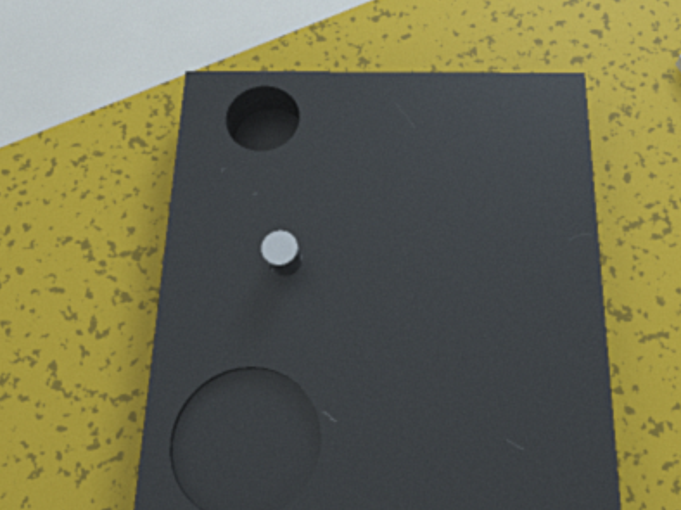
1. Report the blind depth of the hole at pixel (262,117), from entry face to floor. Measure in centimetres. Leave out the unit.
1.9
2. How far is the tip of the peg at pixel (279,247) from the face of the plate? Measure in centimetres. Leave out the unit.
1.5
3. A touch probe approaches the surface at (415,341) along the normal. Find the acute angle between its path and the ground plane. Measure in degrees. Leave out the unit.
90
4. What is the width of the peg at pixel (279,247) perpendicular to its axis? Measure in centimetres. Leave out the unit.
1.3
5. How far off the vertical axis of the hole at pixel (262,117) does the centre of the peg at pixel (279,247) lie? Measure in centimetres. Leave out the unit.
6.4
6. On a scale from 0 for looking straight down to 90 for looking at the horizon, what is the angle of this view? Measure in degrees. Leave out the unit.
20
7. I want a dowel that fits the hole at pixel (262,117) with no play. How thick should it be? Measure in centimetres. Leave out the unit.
3.1
